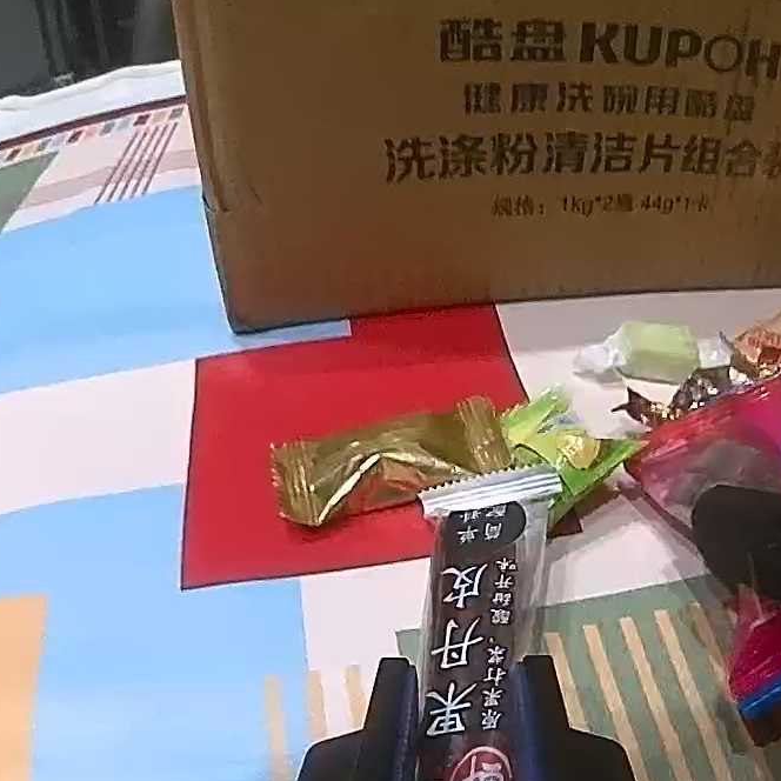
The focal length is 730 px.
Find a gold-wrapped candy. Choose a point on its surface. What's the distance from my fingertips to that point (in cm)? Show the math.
Where the fingertips would meet: pixel (461, 683), depth: about 13.1 cm
Gold-wrapped candy: pixel (369, 467), depth: about 17.2 cm
Ahead = object depth - fingertip depth = 17.2 - 13.1 = 4.1 cm
Right of the fingertips: about -2.2 cm
Down from the fingertips: about -4.1 cm
Total distance = sqrt(ahead^2 + right^2 + down^2) = sqrt(4.1^2 + (-2.2)^2 + (-4.1)^2) = 6.2 cm
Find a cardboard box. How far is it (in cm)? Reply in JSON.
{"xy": [481, 64], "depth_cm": 16.7}
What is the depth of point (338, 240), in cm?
19.9
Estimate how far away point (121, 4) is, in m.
1.070
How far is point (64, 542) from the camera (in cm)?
16.7
